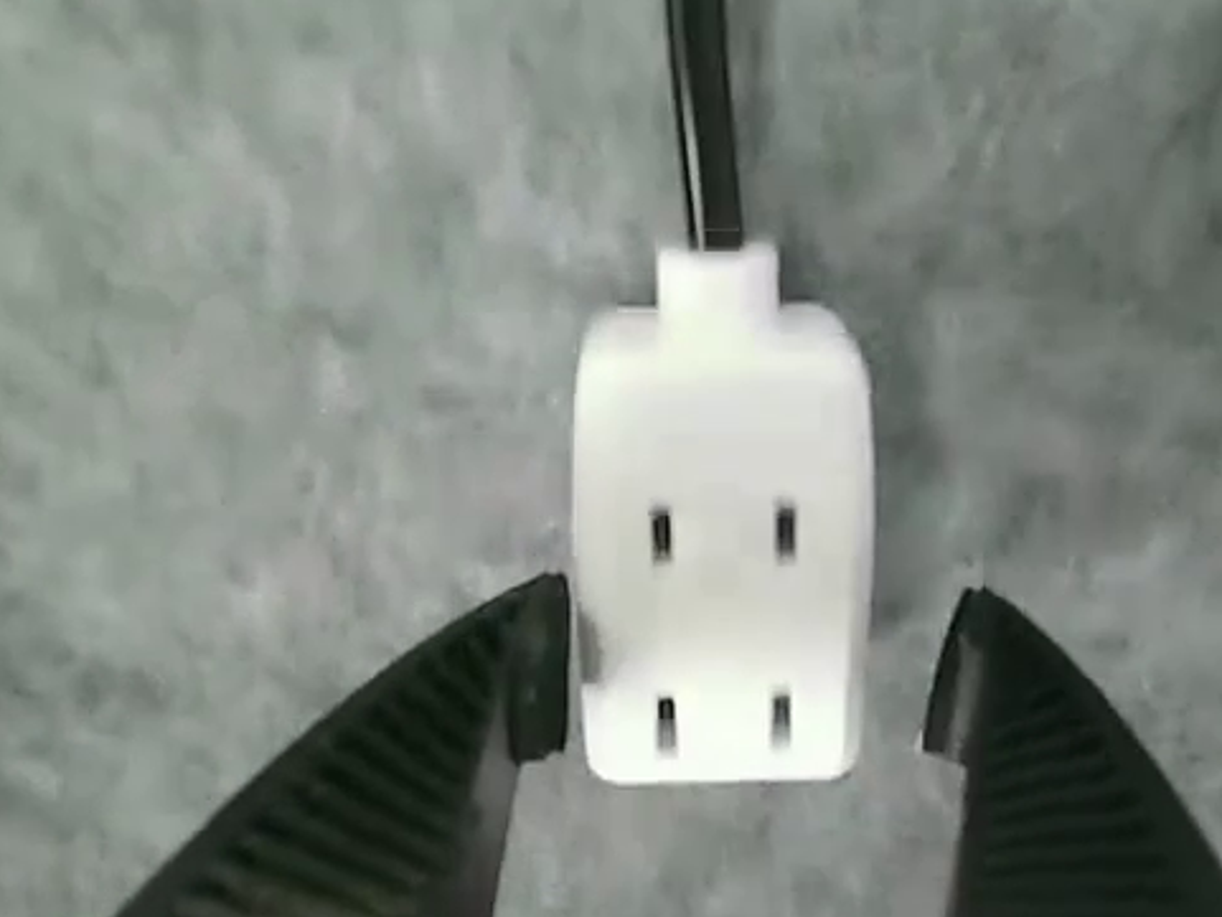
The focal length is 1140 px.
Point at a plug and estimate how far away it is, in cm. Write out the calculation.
Position in the image: (722, 402)
Edge pixels: (722, 252), (722, 781)
Size in pixels = 781 - 252 = 529 px
True size: about 5.4 cm
Distance = focal length * true size / size in pixels = 1140 * 5.4 / 529 = 11.6 cm
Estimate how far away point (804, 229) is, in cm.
11.7
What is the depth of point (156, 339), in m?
0.12
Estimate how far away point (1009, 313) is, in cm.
12.1
